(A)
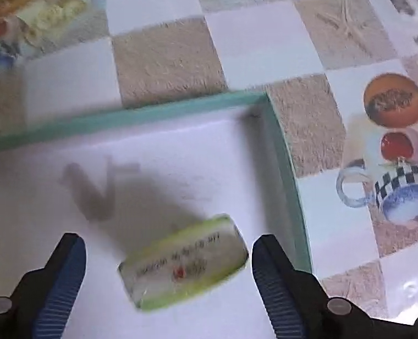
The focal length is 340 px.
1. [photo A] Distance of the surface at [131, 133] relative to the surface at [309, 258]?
Around 0.121 m, point to point.
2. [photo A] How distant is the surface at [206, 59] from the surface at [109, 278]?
Roughly 0.146 m.
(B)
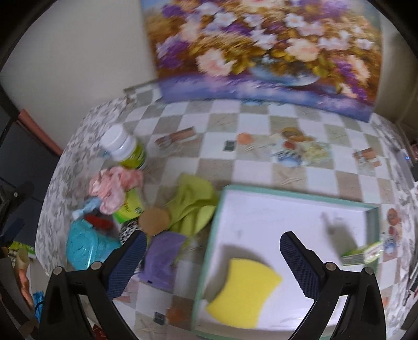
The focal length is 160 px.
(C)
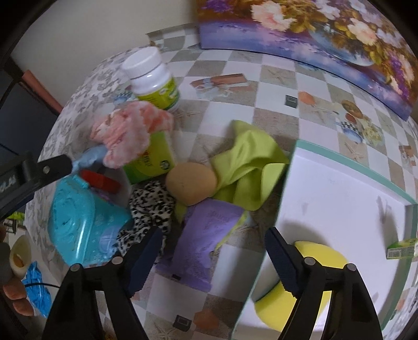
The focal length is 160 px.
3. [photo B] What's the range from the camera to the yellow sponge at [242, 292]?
It's roughly 0.167 m from the lens.
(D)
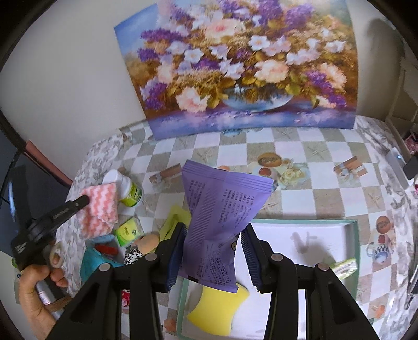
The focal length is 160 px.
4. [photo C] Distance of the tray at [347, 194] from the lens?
It's roughly 0.149 m from the lens.
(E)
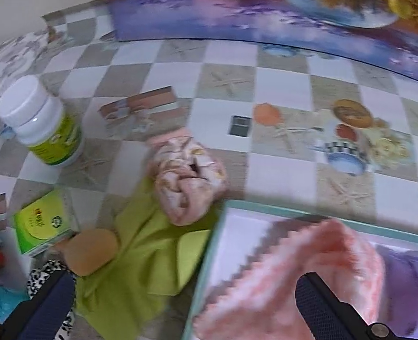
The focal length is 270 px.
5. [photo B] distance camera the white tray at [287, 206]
The white tray at [287, 206] sits about 0.231 m away.
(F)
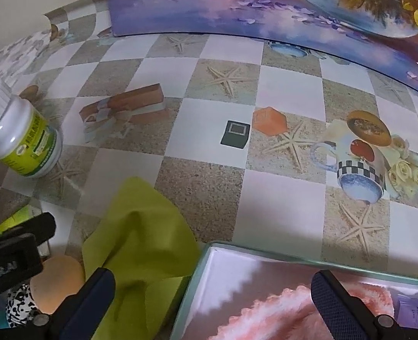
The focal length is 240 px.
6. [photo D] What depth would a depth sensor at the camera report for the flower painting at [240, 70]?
About 0.285 m from the camera.
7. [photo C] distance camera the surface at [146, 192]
The depth is 0.166 m.
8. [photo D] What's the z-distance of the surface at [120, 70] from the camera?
Somewhere near 0.355 m.
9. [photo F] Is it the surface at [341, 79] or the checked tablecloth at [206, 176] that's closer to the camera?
The checked tablecloth at [206, 176].
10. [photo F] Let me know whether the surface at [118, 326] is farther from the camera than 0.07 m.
Yes
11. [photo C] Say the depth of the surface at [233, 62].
0.243 m, roughly.
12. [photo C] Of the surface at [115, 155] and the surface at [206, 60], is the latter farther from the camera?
Yes
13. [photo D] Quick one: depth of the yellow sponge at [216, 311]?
Depth: 0.186 m.
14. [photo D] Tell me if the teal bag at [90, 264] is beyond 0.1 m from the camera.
Yes
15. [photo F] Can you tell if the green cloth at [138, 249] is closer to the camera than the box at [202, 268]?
No
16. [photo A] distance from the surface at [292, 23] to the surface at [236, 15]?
roughly 0.040 m
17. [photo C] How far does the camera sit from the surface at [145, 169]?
About 0.172 m.
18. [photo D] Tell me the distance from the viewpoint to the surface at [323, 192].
Maybe 0.259 m.
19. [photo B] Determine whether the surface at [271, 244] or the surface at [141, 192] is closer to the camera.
Should be the surface at [271, 244].
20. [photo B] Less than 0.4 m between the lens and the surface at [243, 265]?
Yes
